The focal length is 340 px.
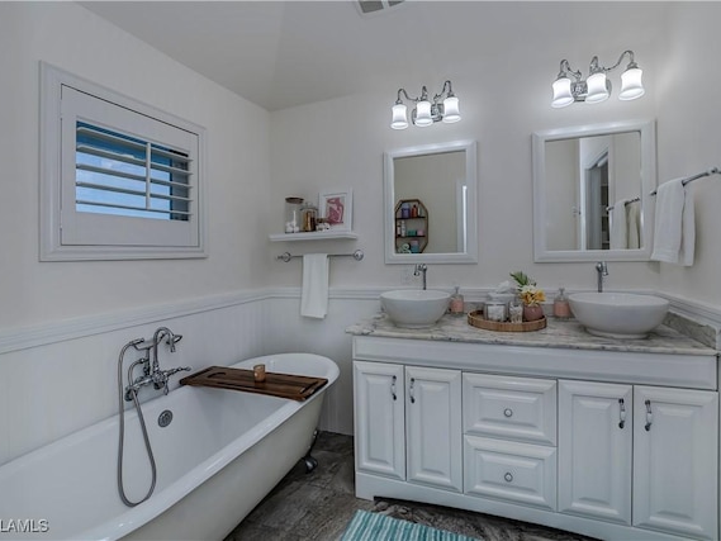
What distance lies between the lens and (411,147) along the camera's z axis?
227cm

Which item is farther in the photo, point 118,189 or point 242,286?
point 242,286

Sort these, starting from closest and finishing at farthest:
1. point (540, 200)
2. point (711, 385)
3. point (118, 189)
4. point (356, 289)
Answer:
point (711, 385) < point (118, 189) < point (540, 200) < point (356, 289)

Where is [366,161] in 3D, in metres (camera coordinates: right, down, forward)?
(0.04, -0.76, 2.38)

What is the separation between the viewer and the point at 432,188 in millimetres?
2231

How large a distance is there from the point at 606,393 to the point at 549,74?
69.2 inches

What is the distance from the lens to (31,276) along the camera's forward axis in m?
1.37

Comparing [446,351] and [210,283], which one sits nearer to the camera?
[446,351]

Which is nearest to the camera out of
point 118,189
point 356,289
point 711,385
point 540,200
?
point 711,385

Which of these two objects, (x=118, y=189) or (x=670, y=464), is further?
(x=118, y=189)

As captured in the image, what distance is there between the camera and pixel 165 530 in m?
1.05

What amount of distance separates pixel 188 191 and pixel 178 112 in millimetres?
449

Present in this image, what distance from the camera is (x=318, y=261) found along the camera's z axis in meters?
2.45

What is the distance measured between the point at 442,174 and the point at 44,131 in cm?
197

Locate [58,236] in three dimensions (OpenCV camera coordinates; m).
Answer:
(-1.25, -0.14, 1.44)

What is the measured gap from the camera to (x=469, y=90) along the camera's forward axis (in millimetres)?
2139

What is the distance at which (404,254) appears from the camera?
2.28 meters

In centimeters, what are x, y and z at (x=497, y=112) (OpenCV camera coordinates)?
(84, -97, 208)

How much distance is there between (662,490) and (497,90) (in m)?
2.14

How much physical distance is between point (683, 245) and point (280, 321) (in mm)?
2391

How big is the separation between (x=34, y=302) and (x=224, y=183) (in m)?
1.22

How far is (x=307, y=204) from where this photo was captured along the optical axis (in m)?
2.50

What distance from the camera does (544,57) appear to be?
1.99 metres
